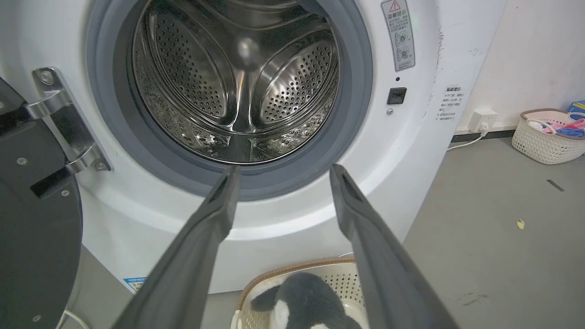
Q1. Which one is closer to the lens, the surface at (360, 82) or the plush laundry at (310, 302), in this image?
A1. surface at (360, 82)

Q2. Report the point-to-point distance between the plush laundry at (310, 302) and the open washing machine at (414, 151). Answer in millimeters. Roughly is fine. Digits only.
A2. 285

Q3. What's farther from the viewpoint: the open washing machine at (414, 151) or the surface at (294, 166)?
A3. surface at (294, 166)

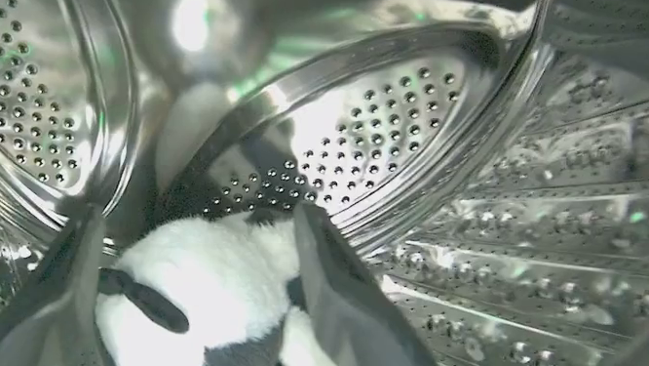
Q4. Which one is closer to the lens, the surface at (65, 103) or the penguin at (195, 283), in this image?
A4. penguin at (195, 283)

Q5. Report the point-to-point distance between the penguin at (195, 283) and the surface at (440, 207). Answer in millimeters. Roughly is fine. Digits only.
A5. 245

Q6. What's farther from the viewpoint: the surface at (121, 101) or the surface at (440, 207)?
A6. surface at (440, 207)

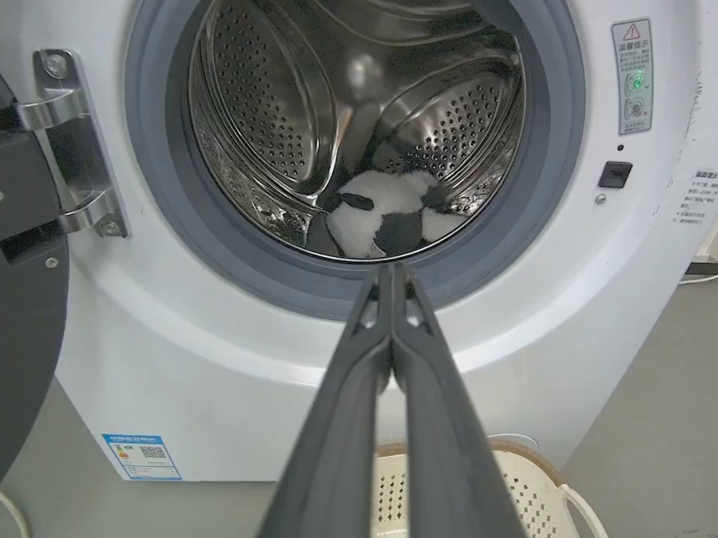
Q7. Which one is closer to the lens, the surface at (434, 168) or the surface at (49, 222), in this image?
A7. surface at (49, 222)

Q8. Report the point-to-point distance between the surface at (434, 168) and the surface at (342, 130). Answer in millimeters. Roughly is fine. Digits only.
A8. 183

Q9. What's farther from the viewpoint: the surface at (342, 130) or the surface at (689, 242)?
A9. surface at (342, 130)

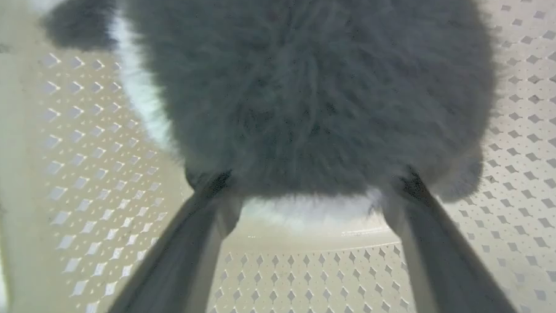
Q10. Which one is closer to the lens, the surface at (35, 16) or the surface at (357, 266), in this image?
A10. surface at (35, 16)

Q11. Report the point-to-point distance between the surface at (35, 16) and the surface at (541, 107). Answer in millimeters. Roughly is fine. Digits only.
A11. 275

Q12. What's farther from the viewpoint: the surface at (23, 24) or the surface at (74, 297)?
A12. surface at (74, 297)

